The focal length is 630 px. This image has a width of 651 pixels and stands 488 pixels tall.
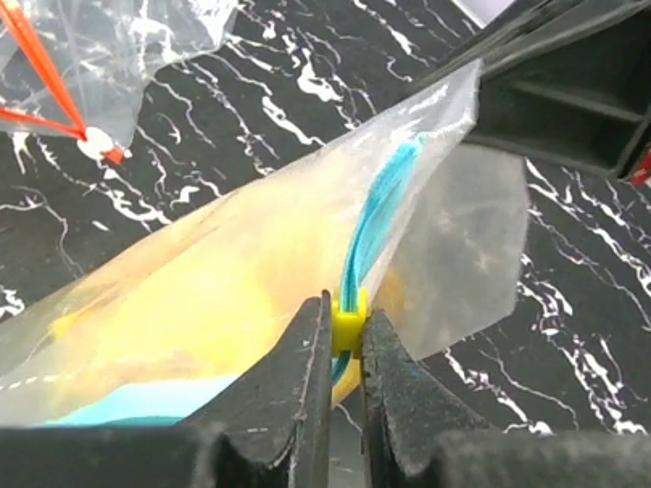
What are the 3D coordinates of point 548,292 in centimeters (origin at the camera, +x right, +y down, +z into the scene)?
(18.5, 4.0, 51.5)

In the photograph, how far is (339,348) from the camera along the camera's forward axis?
0.449ft

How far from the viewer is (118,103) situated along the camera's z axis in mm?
372

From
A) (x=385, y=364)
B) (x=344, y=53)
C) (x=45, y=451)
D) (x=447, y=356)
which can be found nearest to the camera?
(x=45, y=451)

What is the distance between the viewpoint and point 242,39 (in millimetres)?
520

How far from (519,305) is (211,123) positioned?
0.905 feet

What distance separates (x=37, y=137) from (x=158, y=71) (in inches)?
4.19

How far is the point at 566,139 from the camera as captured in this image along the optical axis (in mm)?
222

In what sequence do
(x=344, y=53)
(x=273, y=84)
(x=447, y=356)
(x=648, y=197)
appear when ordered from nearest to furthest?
(x=447, y=356) → (x=273, y=84) → (x=344, y=53) → (x=648, y=197)

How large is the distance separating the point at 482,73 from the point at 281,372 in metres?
0.137

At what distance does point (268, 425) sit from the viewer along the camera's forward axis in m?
0.078

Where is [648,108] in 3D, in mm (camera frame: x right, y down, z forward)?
(109, -46, 208)

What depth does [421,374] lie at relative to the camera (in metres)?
0.098

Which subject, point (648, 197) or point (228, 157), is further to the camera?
point (648, 197)

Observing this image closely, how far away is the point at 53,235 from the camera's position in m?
0.383

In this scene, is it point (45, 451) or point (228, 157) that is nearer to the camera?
point (45, 451)

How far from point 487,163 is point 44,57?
0.228 m

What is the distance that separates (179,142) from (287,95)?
10.6cm

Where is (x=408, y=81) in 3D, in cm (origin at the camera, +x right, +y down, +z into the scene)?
(7.6, -14.9, 57.4)

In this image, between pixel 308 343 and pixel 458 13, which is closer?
pixel 308 343

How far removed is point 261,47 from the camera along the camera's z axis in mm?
524

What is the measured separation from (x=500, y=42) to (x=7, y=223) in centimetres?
30.3

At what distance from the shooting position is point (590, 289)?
535 millimetres
